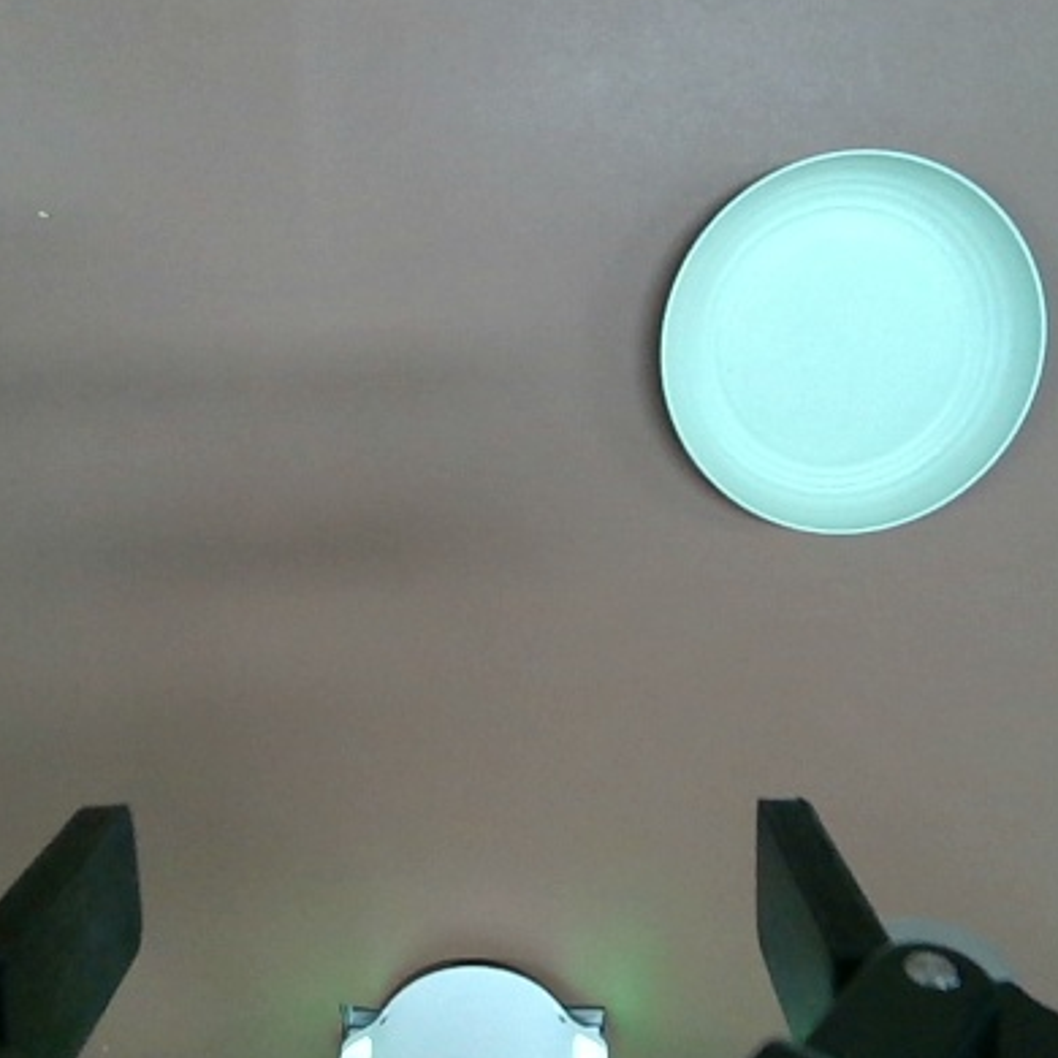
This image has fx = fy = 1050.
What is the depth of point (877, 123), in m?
0.598
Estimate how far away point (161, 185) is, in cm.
60.9
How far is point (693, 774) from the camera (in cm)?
69.4
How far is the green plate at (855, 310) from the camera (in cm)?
59.7
